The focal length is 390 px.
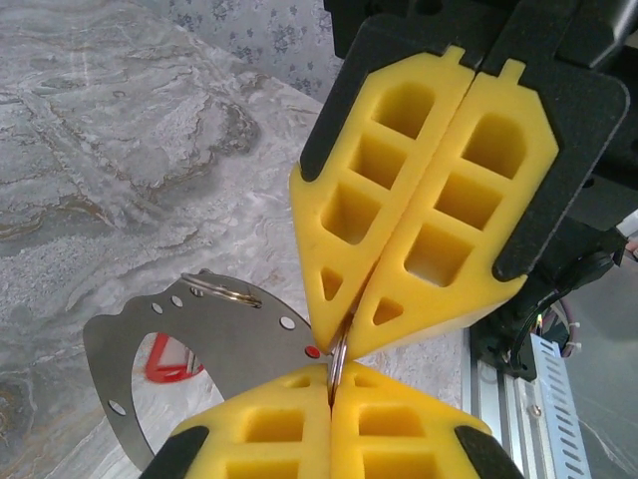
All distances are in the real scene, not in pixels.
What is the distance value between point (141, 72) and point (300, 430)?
0.515 meters

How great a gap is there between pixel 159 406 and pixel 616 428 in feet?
1.398

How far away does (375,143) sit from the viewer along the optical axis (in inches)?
3.22

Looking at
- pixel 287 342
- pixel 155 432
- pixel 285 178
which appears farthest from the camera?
pixel 285 178

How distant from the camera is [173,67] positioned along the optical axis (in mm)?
508

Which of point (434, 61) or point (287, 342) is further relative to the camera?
point (287, 342)

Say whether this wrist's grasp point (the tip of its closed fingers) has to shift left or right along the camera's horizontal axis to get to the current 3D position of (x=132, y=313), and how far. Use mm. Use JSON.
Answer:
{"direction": "left", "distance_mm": 83}

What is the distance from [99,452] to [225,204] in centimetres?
22.7

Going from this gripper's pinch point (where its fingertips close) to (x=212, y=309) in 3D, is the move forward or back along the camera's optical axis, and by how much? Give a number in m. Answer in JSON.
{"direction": "forward", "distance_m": 0.054}

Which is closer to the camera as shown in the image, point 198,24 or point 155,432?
point 155,432

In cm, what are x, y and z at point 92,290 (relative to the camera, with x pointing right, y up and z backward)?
(-16.1, -3.5, -26.9)

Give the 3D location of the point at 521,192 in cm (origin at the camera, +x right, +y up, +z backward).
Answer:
(3.6, 0.9, -7.1)

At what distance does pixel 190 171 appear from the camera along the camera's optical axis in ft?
1.280

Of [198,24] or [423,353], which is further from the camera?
[198,24]

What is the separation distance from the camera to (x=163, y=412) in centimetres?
23.6

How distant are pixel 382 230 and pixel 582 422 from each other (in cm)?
41.6

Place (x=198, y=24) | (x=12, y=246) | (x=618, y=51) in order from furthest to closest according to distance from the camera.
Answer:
(x=198, y=24) → (x=12, y=246) → (x=618, y=51)

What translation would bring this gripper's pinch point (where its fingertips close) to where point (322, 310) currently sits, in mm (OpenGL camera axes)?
(-2, 20, 11)

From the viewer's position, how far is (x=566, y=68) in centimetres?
7.0

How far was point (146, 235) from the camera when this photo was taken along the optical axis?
1.042 ft

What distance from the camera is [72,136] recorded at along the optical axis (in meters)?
0.357

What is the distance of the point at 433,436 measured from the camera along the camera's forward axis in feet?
0.200

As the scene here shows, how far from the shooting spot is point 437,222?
0.250 ft

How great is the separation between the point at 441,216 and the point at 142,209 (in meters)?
0.314

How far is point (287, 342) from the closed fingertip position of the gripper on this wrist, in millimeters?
47

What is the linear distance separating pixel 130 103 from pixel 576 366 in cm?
56.6

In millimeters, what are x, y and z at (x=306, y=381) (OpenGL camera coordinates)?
(-4, -30, -82)
